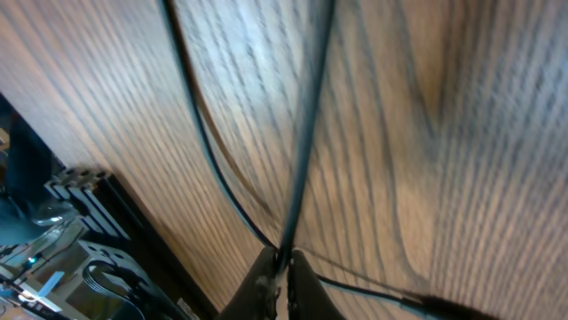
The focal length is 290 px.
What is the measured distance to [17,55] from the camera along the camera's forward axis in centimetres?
16.4

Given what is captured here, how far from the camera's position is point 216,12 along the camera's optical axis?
10.1 cm

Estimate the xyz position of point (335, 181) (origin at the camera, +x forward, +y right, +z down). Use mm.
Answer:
(128, 22, 9)

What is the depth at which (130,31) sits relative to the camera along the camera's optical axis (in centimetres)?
12.1

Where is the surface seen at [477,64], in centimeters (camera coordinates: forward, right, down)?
(8.0, 5.4, -2.7)

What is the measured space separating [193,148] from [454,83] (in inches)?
4.82

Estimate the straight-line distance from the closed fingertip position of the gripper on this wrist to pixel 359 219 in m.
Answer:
0.056

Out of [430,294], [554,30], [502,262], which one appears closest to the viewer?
[554,30]

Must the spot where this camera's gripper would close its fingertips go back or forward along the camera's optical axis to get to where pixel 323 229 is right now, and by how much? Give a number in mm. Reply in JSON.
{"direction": "forward", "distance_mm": 57}

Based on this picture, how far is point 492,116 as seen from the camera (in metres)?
0.086

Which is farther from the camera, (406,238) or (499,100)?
(406,238)

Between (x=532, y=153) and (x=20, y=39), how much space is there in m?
0.238

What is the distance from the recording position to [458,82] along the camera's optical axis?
84mm

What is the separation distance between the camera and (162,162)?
174 millimetres

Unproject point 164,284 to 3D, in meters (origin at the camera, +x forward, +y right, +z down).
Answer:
(0.250, -0.105, 0.108)

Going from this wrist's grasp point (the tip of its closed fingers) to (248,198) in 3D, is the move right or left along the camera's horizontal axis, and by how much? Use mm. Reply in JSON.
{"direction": "left", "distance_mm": 20}

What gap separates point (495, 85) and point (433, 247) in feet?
0.255

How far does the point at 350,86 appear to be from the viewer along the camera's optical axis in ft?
0.323

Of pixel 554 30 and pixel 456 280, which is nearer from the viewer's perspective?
pixel 554 30

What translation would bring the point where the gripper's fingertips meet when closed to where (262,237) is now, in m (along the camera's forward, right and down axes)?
(0.082, -0.013, 0.014)

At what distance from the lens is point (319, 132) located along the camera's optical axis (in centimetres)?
11.5

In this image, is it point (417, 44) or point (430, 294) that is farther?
point (430, 294)

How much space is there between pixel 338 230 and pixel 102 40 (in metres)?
0.145

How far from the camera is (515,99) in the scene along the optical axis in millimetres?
81

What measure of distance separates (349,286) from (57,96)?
21.4cm

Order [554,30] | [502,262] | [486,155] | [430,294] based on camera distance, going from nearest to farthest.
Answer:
[554,30]
[486,155]
[502,262]
[430,294]

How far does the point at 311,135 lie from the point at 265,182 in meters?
0.042
